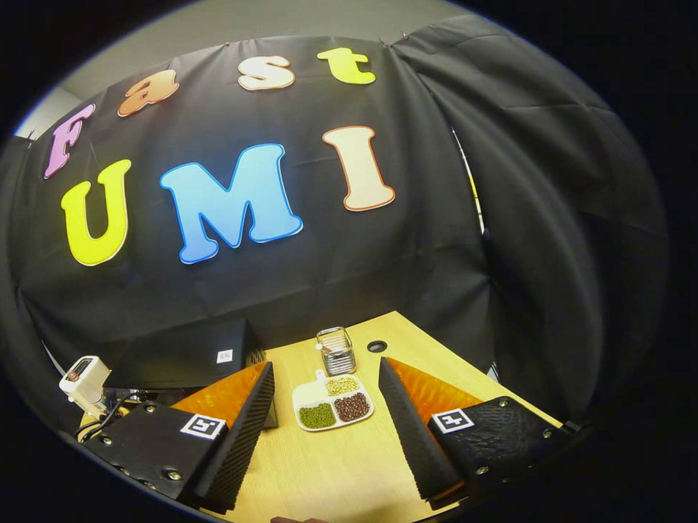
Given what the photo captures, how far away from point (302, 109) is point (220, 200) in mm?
386

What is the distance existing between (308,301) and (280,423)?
386mm

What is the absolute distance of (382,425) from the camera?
33.2 cm

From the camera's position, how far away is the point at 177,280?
504 mm

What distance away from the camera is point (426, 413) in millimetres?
75

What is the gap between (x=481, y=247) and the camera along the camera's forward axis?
31.02 inches

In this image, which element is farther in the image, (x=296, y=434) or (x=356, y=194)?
(x=356, y=194)

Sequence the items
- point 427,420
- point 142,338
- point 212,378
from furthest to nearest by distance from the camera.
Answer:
point 142,338 → point 212,378 → point 427,420

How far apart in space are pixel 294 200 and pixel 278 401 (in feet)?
1.862

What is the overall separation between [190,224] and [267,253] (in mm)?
227

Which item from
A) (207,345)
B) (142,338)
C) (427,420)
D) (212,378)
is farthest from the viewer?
(142,338)

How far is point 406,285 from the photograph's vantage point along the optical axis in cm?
74.8

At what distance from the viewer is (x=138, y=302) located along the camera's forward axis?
0.457 metres

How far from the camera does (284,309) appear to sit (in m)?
0.626

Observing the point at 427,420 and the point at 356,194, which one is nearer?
the point at 427,420

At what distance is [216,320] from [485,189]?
0.986 meters

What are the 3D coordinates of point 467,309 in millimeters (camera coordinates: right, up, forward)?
(460, -203, 792)

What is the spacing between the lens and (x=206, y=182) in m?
0.484

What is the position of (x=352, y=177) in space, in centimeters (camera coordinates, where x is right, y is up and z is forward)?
(1.4, 26.8, 61.9)

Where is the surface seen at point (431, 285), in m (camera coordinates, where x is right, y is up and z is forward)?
(0.285, -0.090, 0.761)

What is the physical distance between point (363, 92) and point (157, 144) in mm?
670

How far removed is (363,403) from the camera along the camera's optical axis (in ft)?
1.273

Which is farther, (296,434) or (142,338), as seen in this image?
(142,338)
